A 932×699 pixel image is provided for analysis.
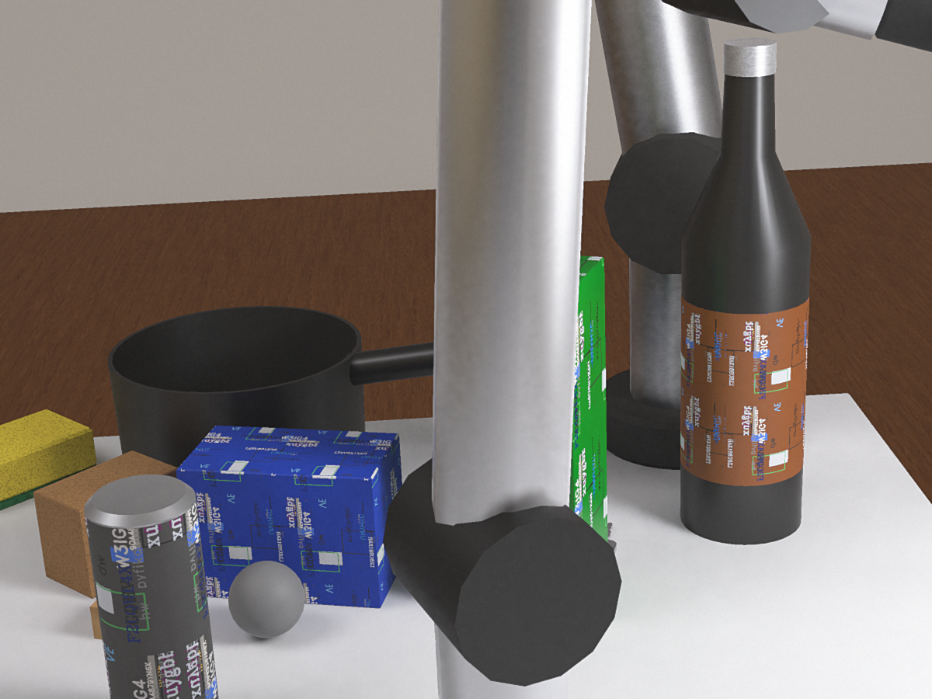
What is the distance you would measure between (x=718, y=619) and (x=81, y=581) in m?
0.38

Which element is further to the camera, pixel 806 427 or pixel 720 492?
pixel 806 427

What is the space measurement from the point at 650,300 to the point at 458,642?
1.577 feet

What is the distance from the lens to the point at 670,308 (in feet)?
3.46

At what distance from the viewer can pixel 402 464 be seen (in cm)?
110.0

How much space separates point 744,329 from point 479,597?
356mm

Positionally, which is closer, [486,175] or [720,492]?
[486,175]

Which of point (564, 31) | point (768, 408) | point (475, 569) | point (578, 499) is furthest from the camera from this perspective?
point (768, 408)

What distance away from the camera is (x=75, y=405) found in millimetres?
3783

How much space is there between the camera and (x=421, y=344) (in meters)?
1.02

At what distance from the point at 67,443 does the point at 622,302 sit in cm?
332.3

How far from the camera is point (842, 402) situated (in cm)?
117.0

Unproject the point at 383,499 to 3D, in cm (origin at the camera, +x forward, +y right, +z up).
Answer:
(90.9, -4.8, -8.6)

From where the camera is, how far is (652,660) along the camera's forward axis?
0.85 m

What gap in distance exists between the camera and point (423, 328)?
4196mm

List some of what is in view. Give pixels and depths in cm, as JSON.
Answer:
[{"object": "ball", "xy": [266, 599], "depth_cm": 86.3}, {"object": "bottle", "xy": [744, 324], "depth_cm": 91.6}]

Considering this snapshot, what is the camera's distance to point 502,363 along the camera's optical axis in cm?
60.7

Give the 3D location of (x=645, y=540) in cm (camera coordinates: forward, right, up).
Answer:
(97.7, 11.2, -11.9)
